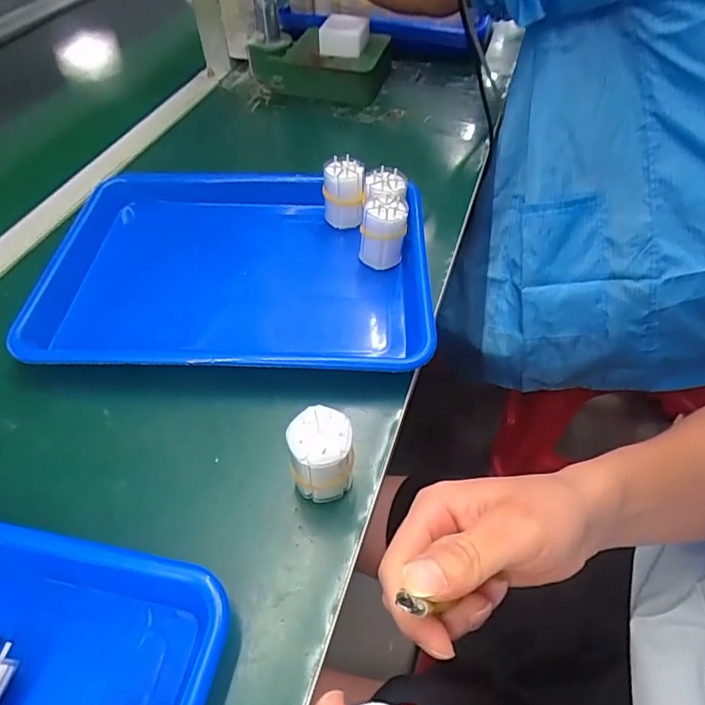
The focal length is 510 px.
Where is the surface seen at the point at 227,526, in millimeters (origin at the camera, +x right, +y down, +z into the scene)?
(-81, 113, 331)

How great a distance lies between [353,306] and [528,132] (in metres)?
0.400

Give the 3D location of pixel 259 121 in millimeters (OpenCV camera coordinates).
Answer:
(-137, -341, 748)

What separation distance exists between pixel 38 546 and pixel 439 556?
0.228m

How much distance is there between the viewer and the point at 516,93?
2.233 feet

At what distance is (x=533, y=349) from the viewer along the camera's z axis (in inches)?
29.31

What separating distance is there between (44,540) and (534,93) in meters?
0.710

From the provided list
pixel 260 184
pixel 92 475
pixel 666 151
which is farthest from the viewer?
pixel 666 151

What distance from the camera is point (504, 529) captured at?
0.238 m

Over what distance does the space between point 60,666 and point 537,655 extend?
34.3 centimetres

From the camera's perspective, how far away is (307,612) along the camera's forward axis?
298mm

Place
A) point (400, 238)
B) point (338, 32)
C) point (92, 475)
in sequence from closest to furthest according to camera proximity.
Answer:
point (92, 475) < point (400, 238) < point (338, 32)

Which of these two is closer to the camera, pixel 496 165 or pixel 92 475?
pixel 92 475

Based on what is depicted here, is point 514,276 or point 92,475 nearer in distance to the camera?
point 92,475

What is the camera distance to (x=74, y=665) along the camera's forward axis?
0.924 feet

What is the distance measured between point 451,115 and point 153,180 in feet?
1.285

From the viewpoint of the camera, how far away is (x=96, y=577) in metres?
0.291

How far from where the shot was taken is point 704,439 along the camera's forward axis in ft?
1.156

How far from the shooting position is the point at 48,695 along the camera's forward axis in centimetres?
27.3

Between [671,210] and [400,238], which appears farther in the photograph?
[671,210]

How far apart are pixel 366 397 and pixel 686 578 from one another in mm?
285

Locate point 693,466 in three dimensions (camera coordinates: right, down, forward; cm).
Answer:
(22.1, 7.4, 33.2)

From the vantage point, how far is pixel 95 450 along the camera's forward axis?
14.39 inches
